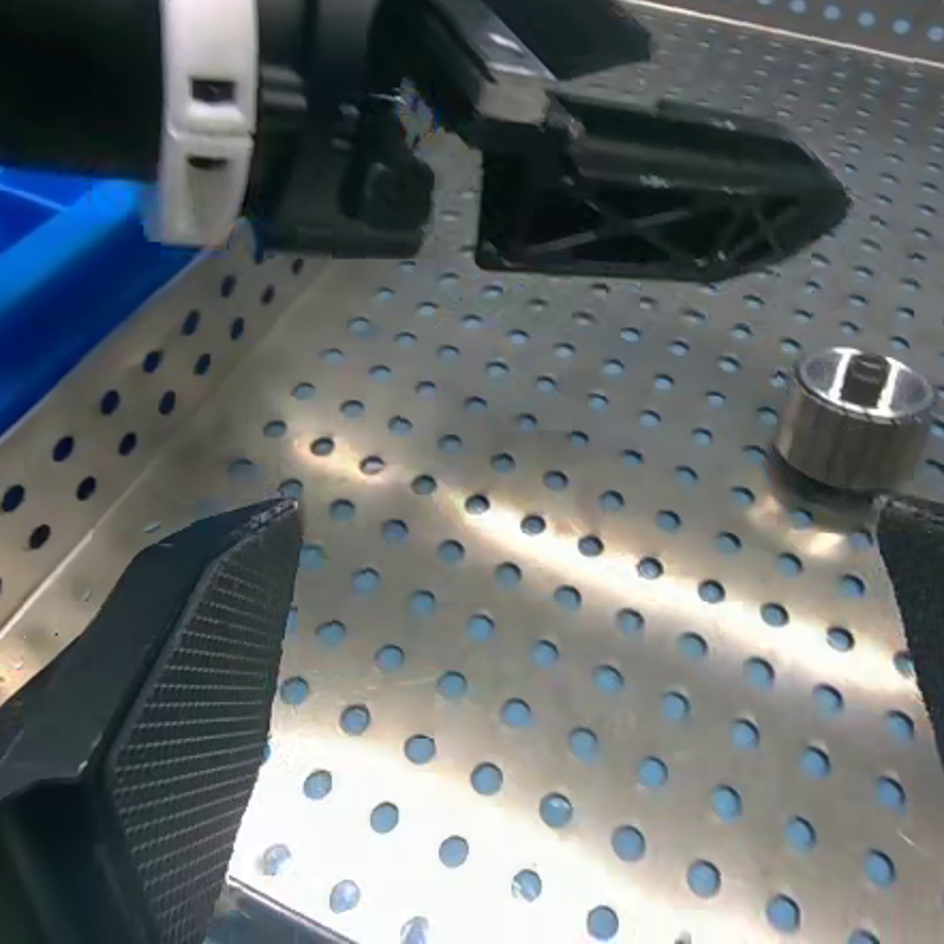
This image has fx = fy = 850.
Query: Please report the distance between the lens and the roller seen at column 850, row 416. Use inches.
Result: Somewhere near 8.3 in.
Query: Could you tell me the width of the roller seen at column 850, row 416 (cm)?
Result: Probably around 3.5 cm.
